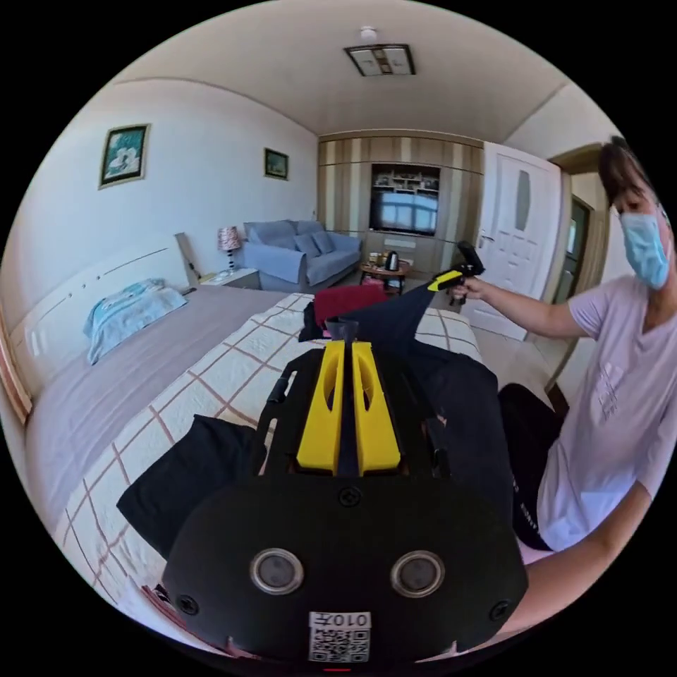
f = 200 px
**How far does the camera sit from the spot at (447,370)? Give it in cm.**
54.0 cm

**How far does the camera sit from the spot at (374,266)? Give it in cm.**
236.5 cm

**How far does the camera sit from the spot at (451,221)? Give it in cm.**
269.1 cm

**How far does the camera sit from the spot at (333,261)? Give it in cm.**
246.5 cm

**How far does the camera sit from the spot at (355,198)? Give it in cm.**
306.0 cm

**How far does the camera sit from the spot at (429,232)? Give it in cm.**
299.6 cm

